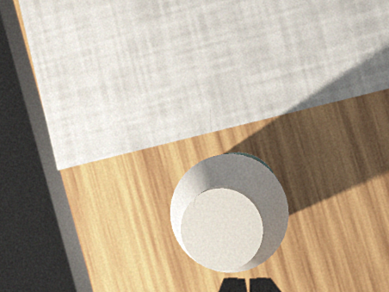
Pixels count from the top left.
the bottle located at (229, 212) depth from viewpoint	162mm
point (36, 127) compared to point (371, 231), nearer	point (371, 231)
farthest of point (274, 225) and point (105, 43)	point (105, 43)
